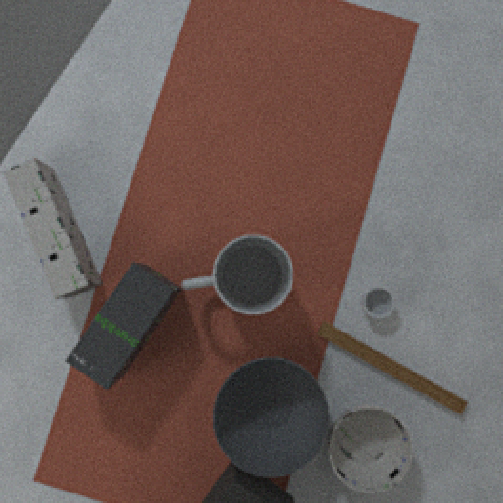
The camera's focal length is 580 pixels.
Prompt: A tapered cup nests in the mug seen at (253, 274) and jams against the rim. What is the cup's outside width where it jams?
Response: 7.2cm

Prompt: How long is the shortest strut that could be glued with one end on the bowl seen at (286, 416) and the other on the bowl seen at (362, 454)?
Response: 0.9cm

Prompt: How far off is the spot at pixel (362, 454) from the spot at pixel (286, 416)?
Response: 9.3cm

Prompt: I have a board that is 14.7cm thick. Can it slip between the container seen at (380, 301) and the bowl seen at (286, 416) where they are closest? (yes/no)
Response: no

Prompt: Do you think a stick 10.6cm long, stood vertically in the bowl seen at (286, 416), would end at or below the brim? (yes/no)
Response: no

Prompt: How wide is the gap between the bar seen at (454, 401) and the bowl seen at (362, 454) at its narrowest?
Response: 3.8cm

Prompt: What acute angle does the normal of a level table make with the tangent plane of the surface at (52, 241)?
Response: 90°

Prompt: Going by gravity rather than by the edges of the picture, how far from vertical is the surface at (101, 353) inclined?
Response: 90°

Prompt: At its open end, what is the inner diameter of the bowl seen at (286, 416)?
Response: 11.6cm

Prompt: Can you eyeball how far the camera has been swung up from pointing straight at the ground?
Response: 3°

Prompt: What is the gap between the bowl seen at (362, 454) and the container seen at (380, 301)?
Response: 9.2cm

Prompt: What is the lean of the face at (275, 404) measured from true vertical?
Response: 90°

